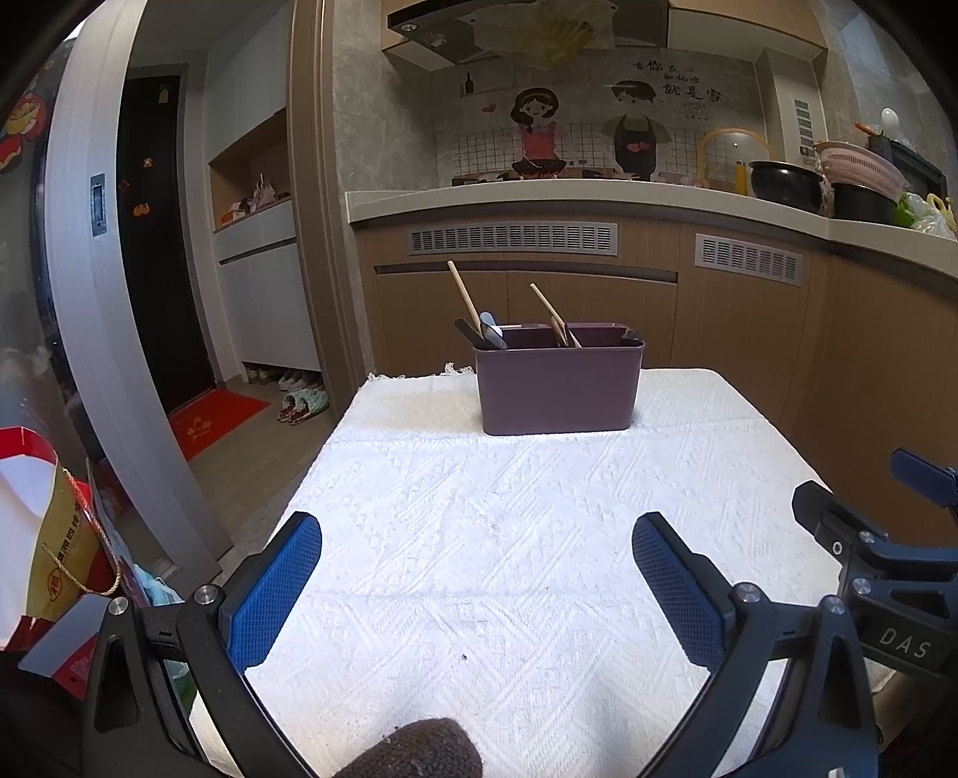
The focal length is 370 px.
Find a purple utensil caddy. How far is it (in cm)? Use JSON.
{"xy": [558, 386], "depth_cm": 39.5}
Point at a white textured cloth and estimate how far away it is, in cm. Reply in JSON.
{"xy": [509, 539], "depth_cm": 29.3}
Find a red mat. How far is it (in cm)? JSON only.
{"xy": [219, 413], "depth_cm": 170.3}
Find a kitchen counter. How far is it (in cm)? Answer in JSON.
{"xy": [599, 198], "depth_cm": 72.5}
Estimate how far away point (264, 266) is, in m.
1.544
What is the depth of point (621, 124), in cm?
101.6
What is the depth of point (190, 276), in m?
1.657
